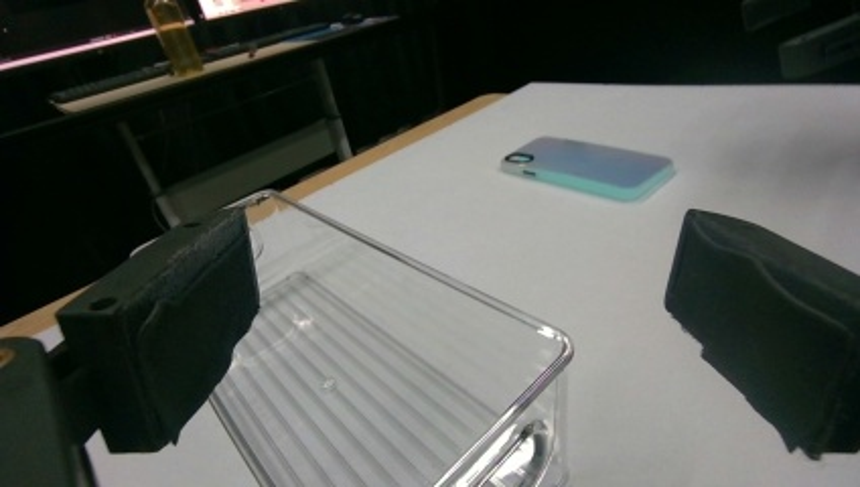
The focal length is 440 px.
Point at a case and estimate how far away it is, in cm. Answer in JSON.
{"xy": [587, 169], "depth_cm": 39.0}
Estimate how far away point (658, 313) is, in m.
0.24
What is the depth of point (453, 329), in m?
0.26
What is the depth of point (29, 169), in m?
1.30
